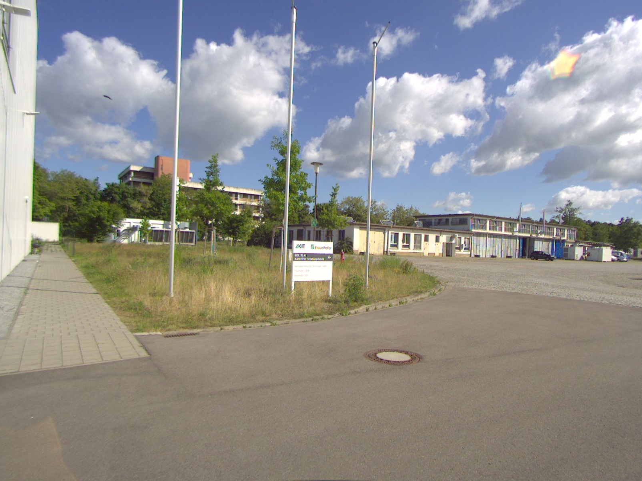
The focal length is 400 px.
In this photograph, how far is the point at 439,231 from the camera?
6371 cm

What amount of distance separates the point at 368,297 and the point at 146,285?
19.3 ft

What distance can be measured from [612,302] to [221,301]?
11.2 m

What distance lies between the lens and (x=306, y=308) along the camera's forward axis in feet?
28.2

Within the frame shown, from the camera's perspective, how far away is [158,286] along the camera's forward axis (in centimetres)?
1041

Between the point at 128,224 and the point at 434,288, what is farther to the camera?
the point at 128,224

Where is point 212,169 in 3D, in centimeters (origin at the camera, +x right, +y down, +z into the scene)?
(-652, -414, 2402)

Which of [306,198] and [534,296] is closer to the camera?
[534,296]

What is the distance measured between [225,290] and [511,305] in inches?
290

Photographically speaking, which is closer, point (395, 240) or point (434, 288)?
point (434, 288)

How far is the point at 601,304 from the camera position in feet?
35.3

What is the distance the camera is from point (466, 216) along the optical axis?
68.7m

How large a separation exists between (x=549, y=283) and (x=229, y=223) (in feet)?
105

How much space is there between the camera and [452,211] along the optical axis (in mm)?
70420

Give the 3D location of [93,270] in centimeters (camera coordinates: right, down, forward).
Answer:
(-821, 105, 1444)

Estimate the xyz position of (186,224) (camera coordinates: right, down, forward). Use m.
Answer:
(-20.90, -2.36, 62.20)

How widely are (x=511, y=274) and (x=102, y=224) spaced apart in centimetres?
4573

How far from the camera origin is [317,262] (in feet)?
34.7

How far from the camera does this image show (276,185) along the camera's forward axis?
1670 centimetres

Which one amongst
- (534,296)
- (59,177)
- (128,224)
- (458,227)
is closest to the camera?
(534,296)

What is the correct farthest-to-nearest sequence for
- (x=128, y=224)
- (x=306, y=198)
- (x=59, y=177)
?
(x=59, y=177)
(x=128, y=224)
(x=306, y=198)

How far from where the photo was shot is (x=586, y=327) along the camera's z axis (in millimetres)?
7385

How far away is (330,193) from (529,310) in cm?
2042
